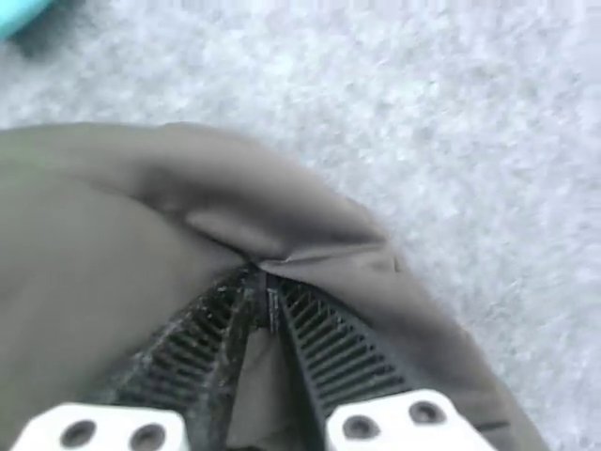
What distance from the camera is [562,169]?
14.6 cm

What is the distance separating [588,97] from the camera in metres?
0.148

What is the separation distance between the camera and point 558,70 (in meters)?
0.146

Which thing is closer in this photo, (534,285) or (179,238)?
(179,238)

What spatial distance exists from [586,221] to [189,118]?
0.136 metres

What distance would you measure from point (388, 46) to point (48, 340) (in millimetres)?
128

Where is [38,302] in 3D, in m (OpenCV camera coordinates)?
(-0.065, 0.021, 0.109)

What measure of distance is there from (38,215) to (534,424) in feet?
0.538

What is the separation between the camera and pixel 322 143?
0.425ft

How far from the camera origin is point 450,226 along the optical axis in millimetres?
137

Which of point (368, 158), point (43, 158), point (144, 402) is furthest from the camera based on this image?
point (368, 158)

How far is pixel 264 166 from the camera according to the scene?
11.7cm

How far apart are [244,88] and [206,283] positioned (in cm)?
5.7

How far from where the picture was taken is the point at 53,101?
0.378ft

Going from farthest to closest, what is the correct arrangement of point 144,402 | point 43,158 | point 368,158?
1. point 368,158
2. point 43,158
3. point 144,402

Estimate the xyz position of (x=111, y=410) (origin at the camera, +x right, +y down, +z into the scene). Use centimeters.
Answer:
(-3.2, 3.3, 7.5)

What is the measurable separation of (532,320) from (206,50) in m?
0.134

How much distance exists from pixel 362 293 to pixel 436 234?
0.037m

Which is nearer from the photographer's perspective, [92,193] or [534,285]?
[92,193]

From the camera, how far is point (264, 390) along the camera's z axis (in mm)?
118

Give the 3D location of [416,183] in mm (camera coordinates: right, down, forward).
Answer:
(38, -12, 135)

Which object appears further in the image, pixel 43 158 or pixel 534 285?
pixel 534 285

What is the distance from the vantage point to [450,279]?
0.137 meters
